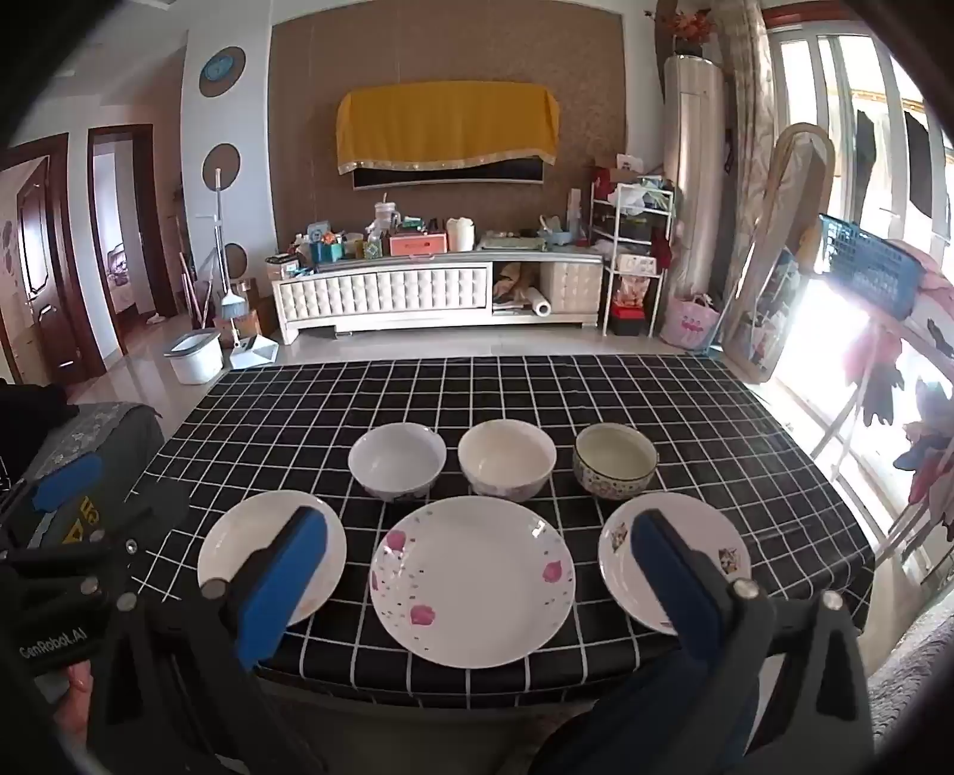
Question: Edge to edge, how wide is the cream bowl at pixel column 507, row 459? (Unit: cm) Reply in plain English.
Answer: The cream bowl at pixel column 507, row 459 measures 11 cm across.

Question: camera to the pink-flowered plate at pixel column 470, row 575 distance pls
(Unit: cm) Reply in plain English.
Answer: The pink-flowered plate at pixel column 470, row 575 appears at a camera distance of 33 cm.

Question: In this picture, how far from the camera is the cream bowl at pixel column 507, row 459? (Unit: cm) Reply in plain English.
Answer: The distance between the lens and the cream bowl at pixel column 507, row 459 is 44 cm.

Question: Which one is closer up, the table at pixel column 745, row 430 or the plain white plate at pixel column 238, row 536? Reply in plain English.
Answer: Of the table at pixel column 745, row 430 and the plain white plate at pixel column 238, row 536, nearest the camera position is the plain white plate.

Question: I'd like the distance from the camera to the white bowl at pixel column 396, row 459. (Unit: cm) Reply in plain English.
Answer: The white bowl at pixel column 396, row 459 lies at roughly 44 cm from the camera.

